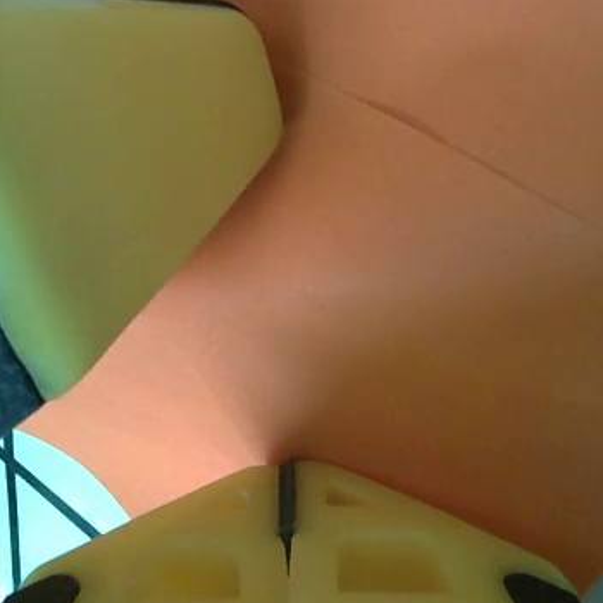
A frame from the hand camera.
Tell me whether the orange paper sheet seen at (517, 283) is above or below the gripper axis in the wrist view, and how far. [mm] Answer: 39 up
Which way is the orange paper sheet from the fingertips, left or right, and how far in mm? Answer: 23 to the right
